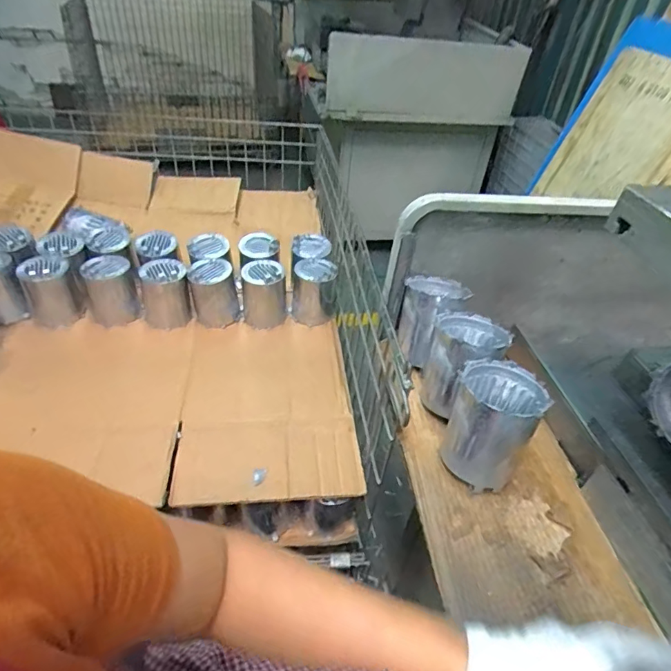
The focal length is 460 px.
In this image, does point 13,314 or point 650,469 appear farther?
point 13,314

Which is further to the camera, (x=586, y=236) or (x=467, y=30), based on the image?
(x=467, y=30)

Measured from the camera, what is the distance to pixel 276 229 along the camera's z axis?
1314 millimetres

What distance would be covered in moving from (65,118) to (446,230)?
116.7cm

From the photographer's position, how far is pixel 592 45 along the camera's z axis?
175.6 centimetres

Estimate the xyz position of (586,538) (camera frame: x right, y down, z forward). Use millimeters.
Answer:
(270, 219, 495)

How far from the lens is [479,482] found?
1.678 feet

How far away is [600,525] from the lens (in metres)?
0.508

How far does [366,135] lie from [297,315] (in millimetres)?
1116

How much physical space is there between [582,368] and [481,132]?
1598mm

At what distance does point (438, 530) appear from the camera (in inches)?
19.07

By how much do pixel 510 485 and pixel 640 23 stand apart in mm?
1777

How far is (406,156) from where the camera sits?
187.5 centimetres

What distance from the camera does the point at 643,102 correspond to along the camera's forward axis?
1.459m

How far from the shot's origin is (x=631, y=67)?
1.506 meters

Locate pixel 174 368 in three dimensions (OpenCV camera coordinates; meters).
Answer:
(-0.283, 0.058, 0.811)

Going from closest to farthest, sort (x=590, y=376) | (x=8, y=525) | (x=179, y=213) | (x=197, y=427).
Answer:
(x=8, y=525), (x=590, y=376), (x=197, y=427), (x=179, y=213)

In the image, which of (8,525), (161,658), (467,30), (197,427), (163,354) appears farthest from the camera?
(467,30)

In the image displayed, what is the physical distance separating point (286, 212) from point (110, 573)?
1.153 m

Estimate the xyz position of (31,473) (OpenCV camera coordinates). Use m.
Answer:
(-0.150, 0.068, 0.227)

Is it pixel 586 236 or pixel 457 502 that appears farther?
pixel 586 236

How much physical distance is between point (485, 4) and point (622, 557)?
247.8cm

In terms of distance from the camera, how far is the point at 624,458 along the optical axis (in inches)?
18.94
